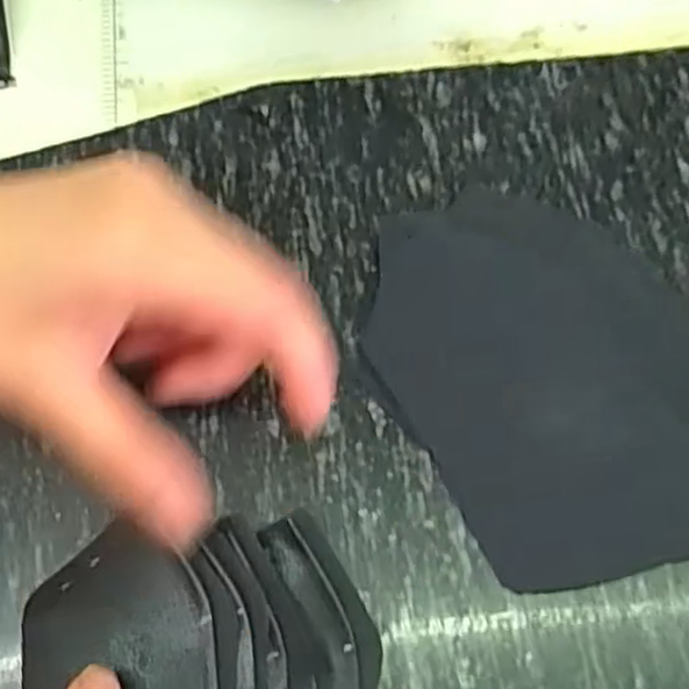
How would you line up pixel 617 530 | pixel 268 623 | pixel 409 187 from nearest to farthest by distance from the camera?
pixel 268 623 < pixel 617 530 < pixel 409 187

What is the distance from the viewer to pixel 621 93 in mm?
326

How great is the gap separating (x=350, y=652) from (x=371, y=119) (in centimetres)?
19.7

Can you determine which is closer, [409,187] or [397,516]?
[397,516]

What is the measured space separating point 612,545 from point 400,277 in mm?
112

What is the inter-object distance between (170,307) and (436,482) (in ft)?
0.340

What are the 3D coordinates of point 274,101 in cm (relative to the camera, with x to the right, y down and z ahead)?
(-2.9, -9.1, 31.8)

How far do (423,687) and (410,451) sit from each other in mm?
73

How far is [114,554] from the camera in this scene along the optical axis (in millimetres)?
227

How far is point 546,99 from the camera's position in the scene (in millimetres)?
324

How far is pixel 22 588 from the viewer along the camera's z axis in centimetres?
22.6

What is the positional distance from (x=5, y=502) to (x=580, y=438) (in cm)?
18.3

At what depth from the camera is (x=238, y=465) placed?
250 mm

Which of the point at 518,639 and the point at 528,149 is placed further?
the point at 528,149

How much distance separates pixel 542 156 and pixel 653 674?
0.184 meters

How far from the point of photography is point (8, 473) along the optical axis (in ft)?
0.796

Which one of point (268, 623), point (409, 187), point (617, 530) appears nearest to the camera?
point (268, 623)

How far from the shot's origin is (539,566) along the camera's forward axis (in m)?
0.241

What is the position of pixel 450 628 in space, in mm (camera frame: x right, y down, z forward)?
(31, 86, 232)

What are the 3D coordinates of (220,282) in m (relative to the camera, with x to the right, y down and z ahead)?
(-0.033, -0.015, 0.205)

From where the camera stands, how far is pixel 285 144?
1.010 ft

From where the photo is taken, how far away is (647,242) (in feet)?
0.977
